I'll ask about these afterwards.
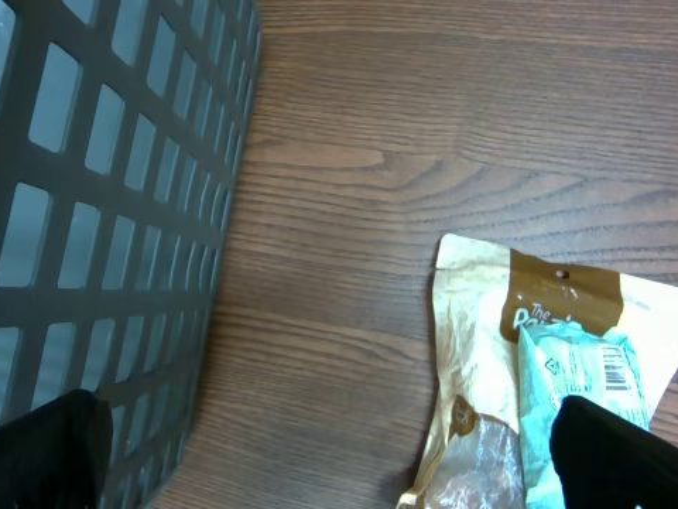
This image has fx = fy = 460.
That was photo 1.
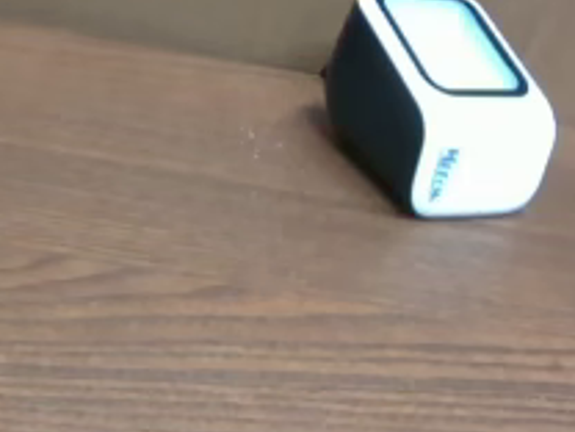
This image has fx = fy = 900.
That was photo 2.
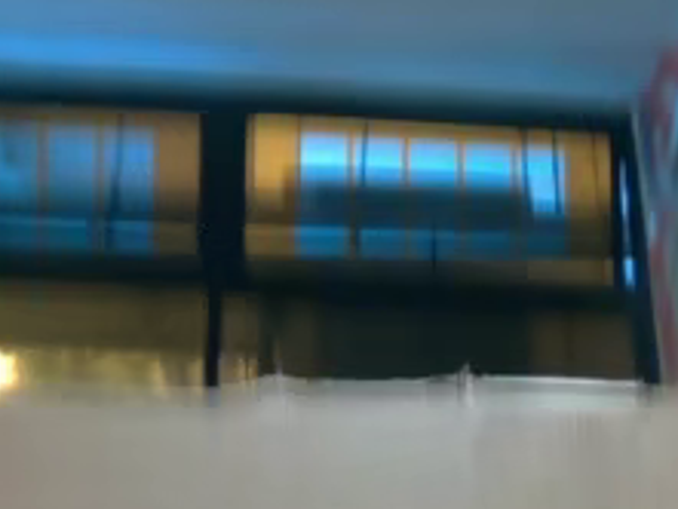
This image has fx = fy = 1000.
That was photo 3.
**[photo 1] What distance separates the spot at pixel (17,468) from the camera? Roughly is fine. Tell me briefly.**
7 cm.

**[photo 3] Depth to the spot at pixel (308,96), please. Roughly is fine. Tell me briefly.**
Looks like 329 cm.

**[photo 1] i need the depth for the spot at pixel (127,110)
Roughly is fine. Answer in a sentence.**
It's about 14 cm away.

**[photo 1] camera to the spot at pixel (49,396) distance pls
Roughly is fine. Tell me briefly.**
Maybe 13 cm.

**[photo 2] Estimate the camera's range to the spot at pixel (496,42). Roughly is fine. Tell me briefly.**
Estimated at 55 cm.

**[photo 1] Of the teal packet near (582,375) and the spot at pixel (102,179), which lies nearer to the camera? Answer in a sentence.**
The spot at pixel (102,179) is closer to the camera.

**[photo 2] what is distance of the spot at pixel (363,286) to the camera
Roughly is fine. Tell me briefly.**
Estimated at 44 cm.

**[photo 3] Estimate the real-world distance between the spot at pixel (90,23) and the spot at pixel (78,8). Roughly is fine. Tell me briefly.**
About 6 cm, straight-line.

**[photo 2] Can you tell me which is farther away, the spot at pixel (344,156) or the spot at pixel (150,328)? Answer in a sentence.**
The more distant is the spot at pixel (344,156).

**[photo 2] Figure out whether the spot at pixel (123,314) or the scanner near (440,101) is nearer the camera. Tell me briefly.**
The spot at pixel (123,314), it seems.

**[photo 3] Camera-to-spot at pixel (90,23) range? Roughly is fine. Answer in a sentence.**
The camera is 309 cm from the spot at pixel (90,23).

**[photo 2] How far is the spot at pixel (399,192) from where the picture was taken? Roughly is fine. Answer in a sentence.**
That's 52 cm.

